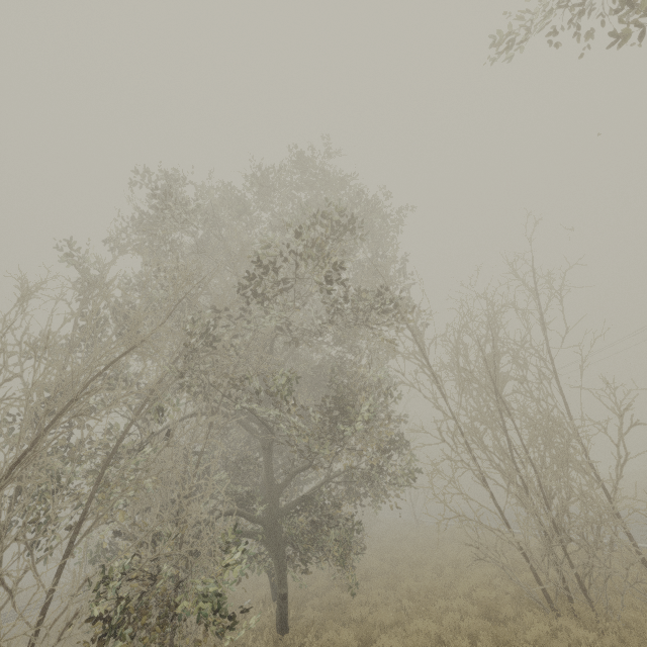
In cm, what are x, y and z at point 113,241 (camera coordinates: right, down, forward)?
(-721, -283, 1112)

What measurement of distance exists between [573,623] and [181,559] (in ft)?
31.5

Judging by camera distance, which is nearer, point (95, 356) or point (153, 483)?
point (95, 356)

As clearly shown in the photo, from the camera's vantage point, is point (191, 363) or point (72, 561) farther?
point (72, 561)

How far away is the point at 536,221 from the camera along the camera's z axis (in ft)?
41.4

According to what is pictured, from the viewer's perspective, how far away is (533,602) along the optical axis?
9086 mm

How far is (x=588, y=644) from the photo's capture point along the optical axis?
6.87 metres

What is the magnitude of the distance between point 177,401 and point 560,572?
418 inches

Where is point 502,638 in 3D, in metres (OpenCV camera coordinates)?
(3.97, 6.97, 7.16)

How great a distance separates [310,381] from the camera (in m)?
14.0

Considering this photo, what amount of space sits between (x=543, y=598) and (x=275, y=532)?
26.1 ft

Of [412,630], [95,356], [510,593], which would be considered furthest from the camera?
[510,593]

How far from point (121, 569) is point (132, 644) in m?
2.16

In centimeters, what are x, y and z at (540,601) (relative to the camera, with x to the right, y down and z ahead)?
(559, 716, 834)

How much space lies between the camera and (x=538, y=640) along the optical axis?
7.10m

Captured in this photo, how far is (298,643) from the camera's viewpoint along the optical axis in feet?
29.3

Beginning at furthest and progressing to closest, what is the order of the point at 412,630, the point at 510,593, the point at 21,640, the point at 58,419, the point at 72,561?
the point at 72,561
the point at 21,640
the point at 510,593
the point at 412,630
the point at 58,419

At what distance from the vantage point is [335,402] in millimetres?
9953

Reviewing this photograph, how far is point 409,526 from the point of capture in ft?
87.1

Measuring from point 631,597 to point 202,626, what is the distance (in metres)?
13.1

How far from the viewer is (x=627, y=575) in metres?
7.26

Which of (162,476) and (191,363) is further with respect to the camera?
(162,476)
